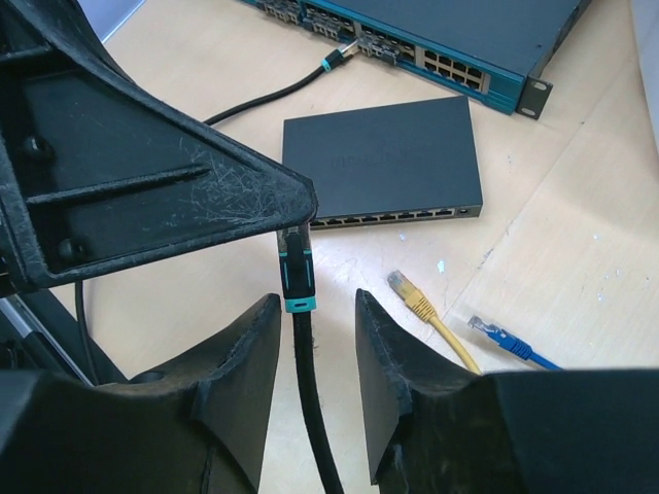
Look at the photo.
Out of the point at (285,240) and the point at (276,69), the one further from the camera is the point at (276,69).
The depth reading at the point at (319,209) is 12.8 inches.
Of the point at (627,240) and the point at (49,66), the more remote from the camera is the point at (627,240).
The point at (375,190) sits 12.6 inches from the camera.
